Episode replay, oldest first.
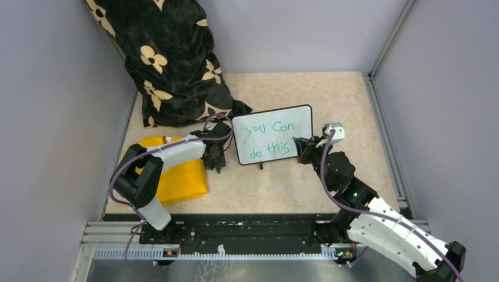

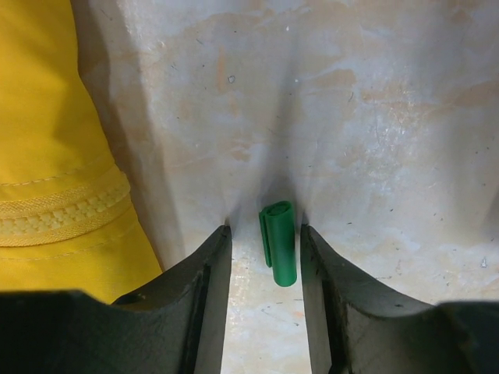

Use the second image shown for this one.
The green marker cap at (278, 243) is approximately 1.5 cm in width.
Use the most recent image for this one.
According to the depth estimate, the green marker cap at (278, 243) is 14.2 cm from the camera.
